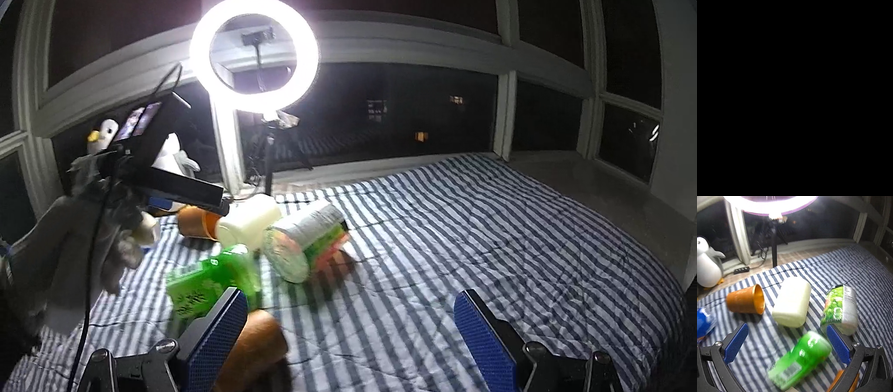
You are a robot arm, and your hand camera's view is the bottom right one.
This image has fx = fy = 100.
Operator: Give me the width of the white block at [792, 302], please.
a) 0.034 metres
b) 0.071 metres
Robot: b)
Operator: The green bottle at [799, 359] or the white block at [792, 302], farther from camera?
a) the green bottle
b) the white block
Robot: b)
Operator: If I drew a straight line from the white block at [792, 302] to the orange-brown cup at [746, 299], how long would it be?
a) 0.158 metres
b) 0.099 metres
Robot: b)
